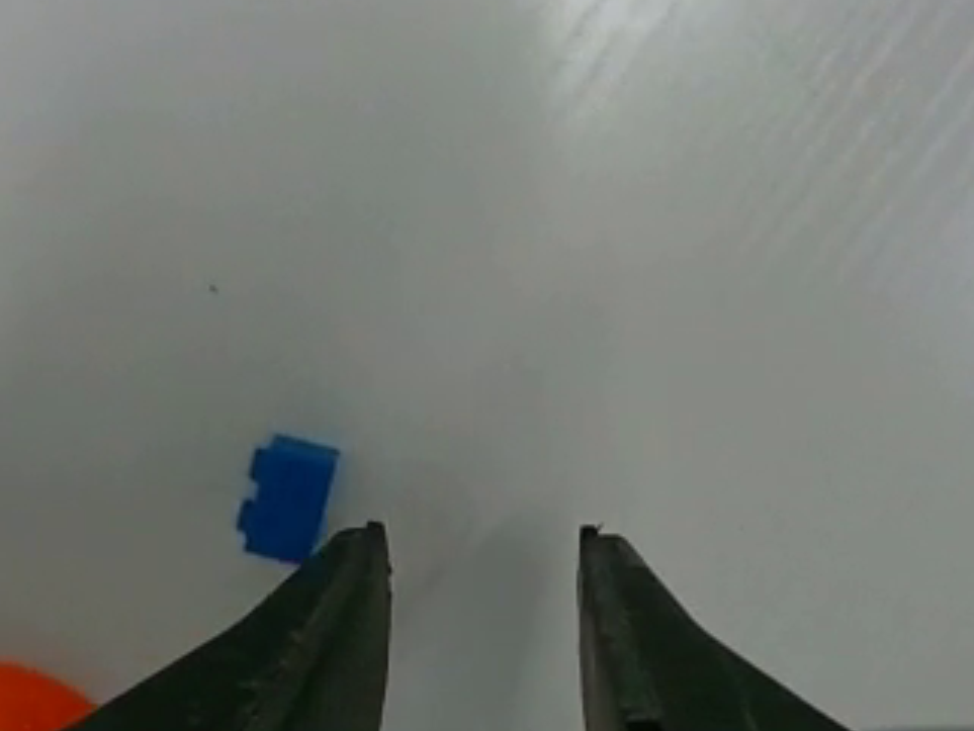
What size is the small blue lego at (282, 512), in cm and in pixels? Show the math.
True size ≈ 1.7 cm
Opposite edges: (272, 555), (300, 441)
Size in pixels = √((300 − 272)² + (555 − 441)²) = 117 px
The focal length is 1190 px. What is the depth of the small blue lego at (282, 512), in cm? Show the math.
Depth = focal length × true size / size in pixels = 1190 × 1.7 / 117 = 17.3 cm
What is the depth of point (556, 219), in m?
0.162
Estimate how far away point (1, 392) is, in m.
0.163
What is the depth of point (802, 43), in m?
0.158
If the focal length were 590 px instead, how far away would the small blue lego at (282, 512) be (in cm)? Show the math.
Depth = focal length × true size / size in pixels = 590 × 1.7 / 117 = 8.6 cm
